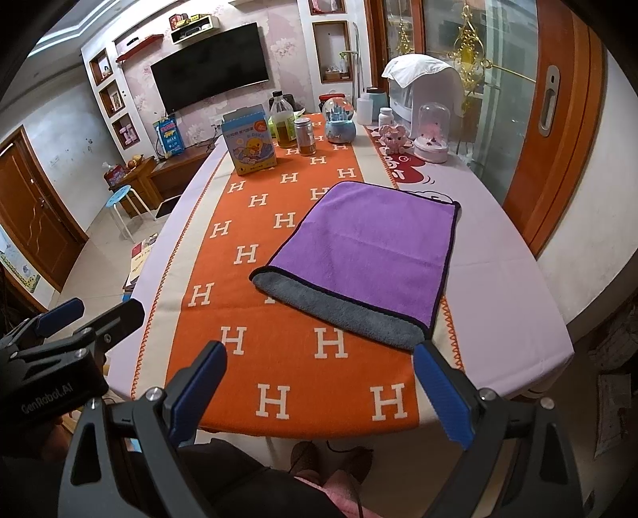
### How much farther away does the spot at pixel (159, 187) sit than the spot at pixel (421, 202)?
~1.578m

### Assess if the spot at pixel (211, 238) is at a larger distance from the camera than the spot at pixel (286, 428). Write 1 for yes and 0 for no.
1

### Which would the camera see as farther away: the spot at pixel (481, 416) or the spot at pixel (489, 313)?
The spot at pixel (489, 313)

### What's the distance from my viewpoint to the spot at pixel (436, 310)?
~0.324m

